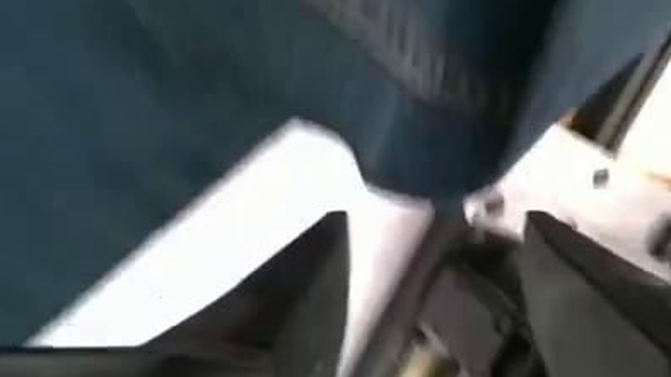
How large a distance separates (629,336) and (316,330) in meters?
0.04

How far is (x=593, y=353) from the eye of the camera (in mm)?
76

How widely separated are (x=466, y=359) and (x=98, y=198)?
14.5cm

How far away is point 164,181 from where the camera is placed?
0.662 ft

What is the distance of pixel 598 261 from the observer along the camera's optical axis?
0.258ft

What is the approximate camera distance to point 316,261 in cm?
8.0

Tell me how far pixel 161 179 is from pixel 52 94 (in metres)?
0.04

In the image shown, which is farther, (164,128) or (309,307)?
(164,128)

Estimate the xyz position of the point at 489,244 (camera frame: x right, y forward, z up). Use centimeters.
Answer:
(7.0, 24.7, -2.5)

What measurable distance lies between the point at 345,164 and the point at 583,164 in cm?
11.3

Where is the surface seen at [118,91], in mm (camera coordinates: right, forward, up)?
(-69, 181, 32)

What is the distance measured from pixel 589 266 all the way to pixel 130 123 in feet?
0.51

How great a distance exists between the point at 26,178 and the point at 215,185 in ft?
0.20

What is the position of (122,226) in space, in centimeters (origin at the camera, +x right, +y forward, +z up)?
(-7.5, 20.3, -1.3)

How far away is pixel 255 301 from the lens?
2.73 inches

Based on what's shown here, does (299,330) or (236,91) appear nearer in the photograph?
(299,330)

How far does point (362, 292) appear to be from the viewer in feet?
0.86

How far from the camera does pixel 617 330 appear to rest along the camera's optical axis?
6.9 cm

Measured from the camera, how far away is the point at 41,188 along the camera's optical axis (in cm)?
18.6

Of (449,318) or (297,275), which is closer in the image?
(297,275)

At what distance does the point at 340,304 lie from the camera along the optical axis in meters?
0.09
